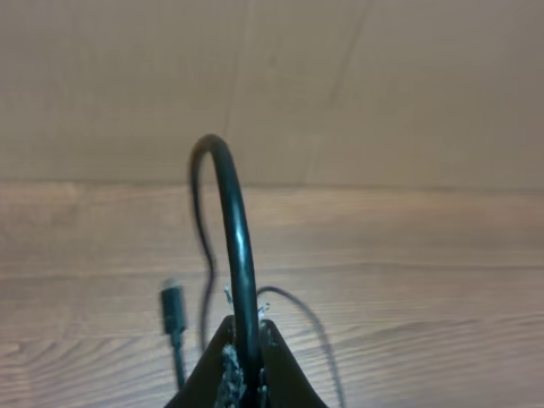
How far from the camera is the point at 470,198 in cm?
73.5

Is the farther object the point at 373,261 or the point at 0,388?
the point at 373,261

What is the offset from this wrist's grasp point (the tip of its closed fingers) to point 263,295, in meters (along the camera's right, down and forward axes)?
(-0.007, 0.096, 0.431)

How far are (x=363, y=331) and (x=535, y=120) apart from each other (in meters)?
0.45

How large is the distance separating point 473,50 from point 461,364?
0.43 m

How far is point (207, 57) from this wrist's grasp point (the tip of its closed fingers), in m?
0.42

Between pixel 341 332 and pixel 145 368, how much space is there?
26.2 cm

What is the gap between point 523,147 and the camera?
0.67 metres

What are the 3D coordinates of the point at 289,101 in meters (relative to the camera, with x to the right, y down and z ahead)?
(0.024, -0.145, 0.522)

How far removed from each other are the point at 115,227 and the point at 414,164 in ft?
1.69

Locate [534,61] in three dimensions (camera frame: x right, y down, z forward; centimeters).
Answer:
(36.5, -19.8, 52.7)

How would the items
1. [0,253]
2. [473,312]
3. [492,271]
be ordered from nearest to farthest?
1. [0,253]
2. [473,312]
3. [492,271]

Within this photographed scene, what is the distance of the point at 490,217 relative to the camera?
0.71 m

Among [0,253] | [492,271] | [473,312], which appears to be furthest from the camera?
[492,271]

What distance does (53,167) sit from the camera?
0.55 meters

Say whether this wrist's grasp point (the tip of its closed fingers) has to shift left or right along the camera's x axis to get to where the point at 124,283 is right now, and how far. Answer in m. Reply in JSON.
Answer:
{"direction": "left", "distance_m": 0.197}

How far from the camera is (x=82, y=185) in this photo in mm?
576

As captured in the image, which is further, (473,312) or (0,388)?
(473,312)

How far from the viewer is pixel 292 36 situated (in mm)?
449

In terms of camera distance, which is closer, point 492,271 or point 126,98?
point 126,98

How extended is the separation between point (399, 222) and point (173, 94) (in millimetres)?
435

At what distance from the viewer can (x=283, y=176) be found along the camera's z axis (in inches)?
25.30

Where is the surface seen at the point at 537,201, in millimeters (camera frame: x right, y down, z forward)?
(539, -6, 769)

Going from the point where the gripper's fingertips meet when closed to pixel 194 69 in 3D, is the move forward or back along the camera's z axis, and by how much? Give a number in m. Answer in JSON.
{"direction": "forward", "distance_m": 0.367}

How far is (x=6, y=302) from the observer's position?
1.471ft

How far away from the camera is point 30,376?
1.331ft
